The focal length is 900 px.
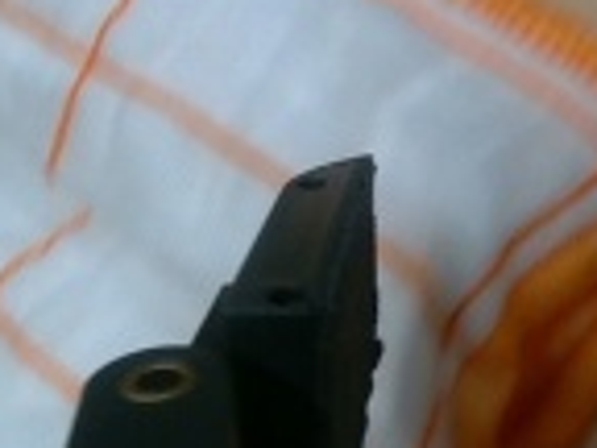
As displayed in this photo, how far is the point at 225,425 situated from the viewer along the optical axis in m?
0.066

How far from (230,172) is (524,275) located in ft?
0.185

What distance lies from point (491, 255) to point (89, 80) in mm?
90

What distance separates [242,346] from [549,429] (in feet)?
0.246

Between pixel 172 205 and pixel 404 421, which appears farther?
pixel 172 205

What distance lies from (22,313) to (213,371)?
4.35 inches

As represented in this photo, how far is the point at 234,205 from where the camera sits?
161 mm

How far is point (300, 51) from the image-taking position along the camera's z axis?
6.62 inches

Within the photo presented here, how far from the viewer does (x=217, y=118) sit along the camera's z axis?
0.553ft

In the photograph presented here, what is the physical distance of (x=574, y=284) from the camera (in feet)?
0.449

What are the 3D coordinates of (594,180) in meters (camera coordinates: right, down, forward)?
(0.047, -0.007, 0.139)

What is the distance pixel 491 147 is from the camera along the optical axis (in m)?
0.148

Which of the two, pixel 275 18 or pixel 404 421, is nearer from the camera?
pixel 404 421

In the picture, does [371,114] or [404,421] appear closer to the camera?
[404,421]

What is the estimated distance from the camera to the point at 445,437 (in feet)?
0.438

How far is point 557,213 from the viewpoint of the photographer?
0.450 ft

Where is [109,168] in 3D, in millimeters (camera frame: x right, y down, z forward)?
(-34, -11, 176)

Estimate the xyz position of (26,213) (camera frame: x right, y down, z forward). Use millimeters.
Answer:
(-51, -2, 182)

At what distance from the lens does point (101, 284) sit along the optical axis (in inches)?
6.74

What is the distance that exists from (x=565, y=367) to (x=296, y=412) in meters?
0.074
